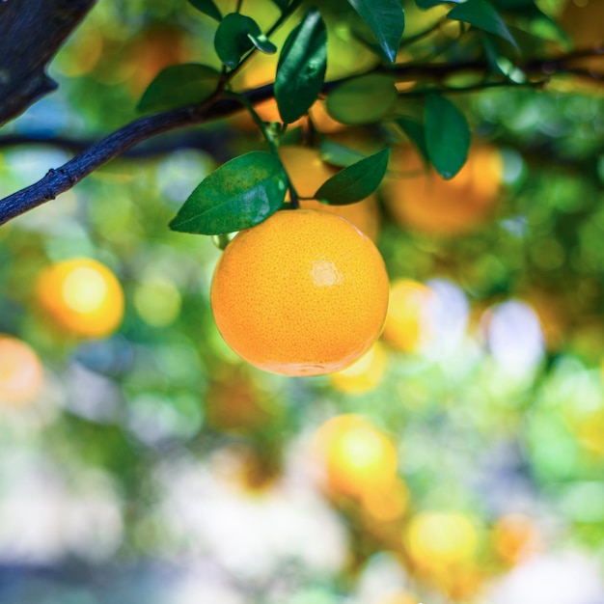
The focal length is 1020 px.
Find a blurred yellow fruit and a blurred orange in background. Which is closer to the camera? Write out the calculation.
Blurred yellow fruit: at (441, 194), depth ≈ 67.0 cm
Blurred orange in background: at (81, 297), depth ≈ 76.1 cm
Compare the depths: 67.0 < 76.1
Answer: blurred yellow fruit
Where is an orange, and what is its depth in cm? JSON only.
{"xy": [301, 292], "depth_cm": 42.2}
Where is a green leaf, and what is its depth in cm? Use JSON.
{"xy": [234, 196], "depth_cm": 41.0}
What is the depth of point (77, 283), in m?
0.77
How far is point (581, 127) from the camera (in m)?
0.85
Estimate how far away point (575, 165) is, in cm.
72.9
